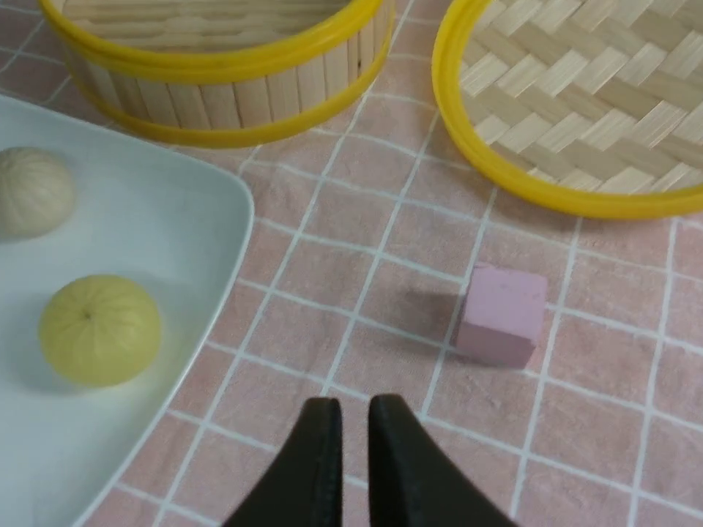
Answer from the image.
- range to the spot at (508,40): 43.5 cm
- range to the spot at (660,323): 33.7 cm
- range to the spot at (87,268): 35.8 cm
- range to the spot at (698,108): 37.6 cm
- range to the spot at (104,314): 29.9 cm
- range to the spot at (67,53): 40.3 cm
